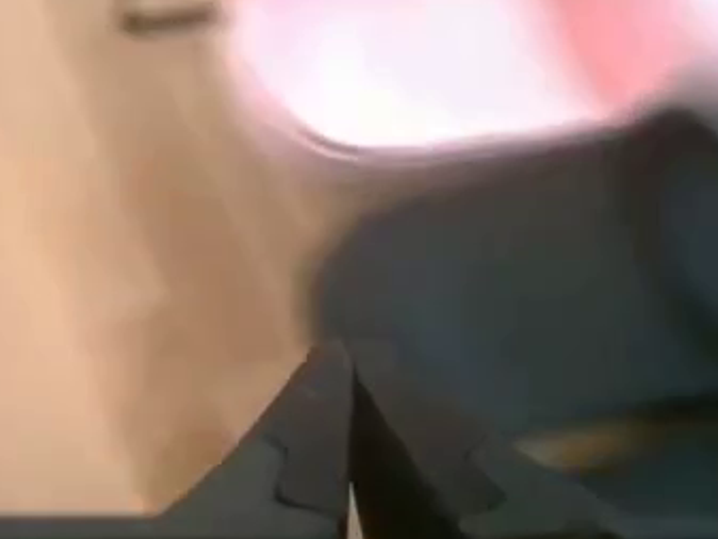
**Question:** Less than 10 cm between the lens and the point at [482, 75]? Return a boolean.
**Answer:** false

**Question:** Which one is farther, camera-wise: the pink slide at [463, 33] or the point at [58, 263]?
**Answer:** point at [58, 263]

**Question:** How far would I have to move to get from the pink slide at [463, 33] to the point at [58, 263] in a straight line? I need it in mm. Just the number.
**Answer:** 219

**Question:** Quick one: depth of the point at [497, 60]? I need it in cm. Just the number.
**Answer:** 23.8

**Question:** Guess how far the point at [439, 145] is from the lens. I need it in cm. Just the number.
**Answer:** 21.9

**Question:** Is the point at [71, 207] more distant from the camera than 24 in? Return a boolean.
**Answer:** false

